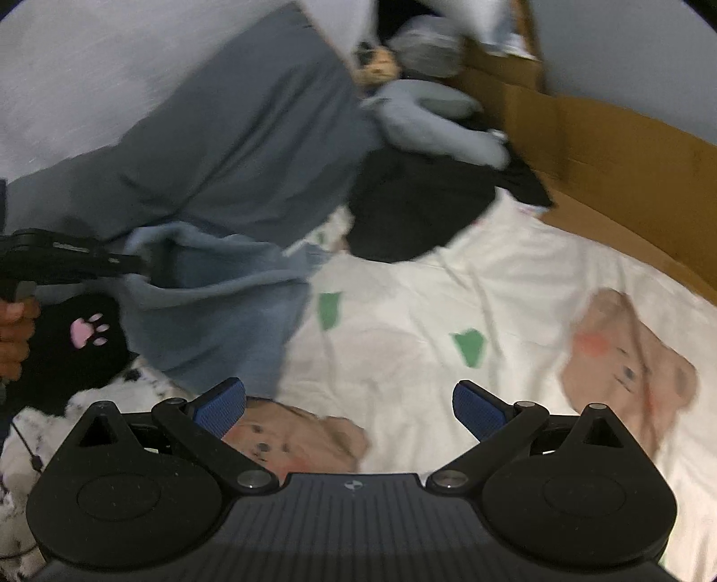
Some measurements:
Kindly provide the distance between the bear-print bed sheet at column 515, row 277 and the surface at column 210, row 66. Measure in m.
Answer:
~0.653 metres.
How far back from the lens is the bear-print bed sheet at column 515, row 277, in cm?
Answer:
~42.6 centimetres.
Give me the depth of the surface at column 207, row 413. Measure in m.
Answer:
~0.096 metres.
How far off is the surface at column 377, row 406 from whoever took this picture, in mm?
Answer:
~362 millimetres.
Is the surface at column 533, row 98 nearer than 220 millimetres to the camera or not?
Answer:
No.
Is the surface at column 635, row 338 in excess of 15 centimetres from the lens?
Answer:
Yes.
